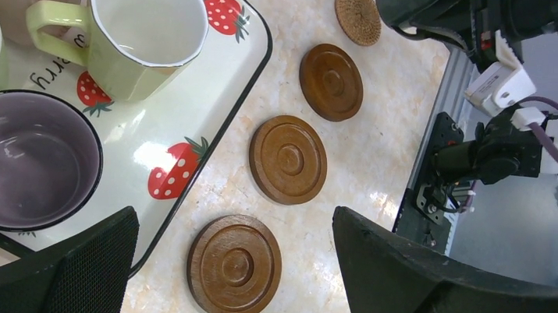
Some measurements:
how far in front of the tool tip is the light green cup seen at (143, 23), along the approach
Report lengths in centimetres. 20.6 cm or so.
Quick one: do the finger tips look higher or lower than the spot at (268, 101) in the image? In the image, the finger tips appear lower than the spot at (268, 101).
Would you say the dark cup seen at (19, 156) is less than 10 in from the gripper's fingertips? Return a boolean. true
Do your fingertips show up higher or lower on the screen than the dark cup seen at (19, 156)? The fingertips are lower in the image.
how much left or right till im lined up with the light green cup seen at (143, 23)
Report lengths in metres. It comes to 0.080 m left.
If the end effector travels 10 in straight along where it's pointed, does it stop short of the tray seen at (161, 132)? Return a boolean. false
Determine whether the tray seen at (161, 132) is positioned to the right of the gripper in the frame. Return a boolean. false
